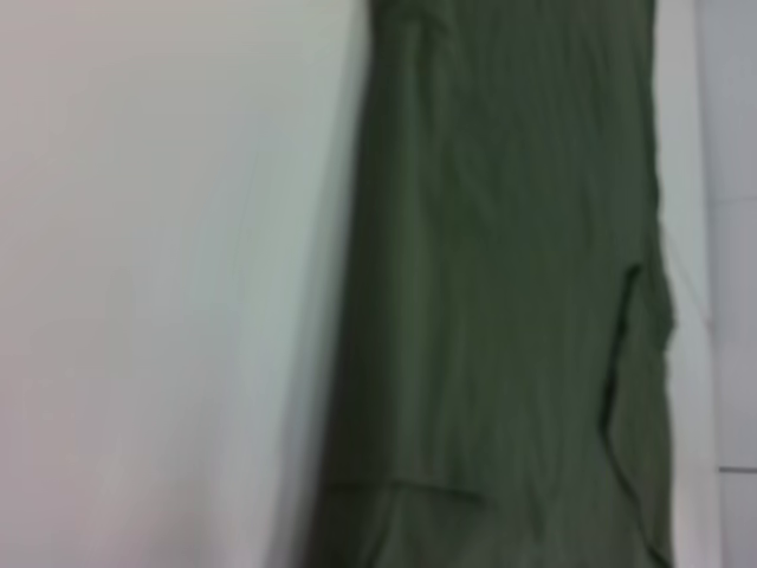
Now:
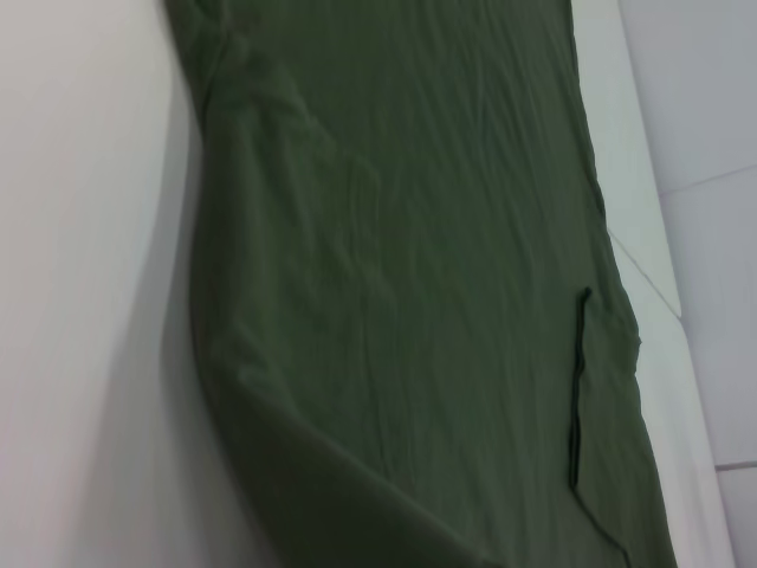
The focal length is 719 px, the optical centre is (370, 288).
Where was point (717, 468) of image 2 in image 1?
[720, 468]
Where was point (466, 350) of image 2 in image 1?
[538, 281]
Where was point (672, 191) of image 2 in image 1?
[719, 203]
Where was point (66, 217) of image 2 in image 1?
[296, 73]
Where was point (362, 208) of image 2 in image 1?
[479, 134]
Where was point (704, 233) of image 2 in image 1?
[743, 247]
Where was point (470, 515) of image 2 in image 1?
[525, 414]
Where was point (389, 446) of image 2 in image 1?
[477, 333]
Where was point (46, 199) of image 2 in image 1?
[285, 56]
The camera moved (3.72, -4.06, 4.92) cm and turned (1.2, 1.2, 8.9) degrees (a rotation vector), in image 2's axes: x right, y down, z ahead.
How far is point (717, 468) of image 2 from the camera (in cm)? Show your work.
In image 1: (720, 468)
Lens distortion: small
With the camera's turn undone = (720, 468) rotated by (-1.2, -1.2, -8.9) degrees = (728, 427)
Parallax in y = 427 - 468 = -41 px
Pixels from centre = 427 - 288 = 139 px
Depth = (focal length * move down - pixels from centre * move ahead) / parallax = (719 * (-4.06) - 139 * 4.92) / (-41) = (-2919.14 - 683.88) / (-41) = -3603.02 / (-41) = 87.9 cm
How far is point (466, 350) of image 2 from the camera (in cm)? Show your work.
In image 1: (538, 281)
Lens distortion: small
With the camera's turn undone = (538, 281) rotated by (-1.2, -1.2, -8.9) degrees = (520, 271)
Parallax in y = 271 - 350 = -79 px
Pixels from centre = 271 - 288 = -17 px
Depth = (focal length * move down - pixels from centre * move ahead) / parallax = (719 * (-4.06) - (-17) * 4.92) / (-79) = (-2919.14 - (-83.64)) / (-79) = -2835.5 / (-79) = 35.9 cm
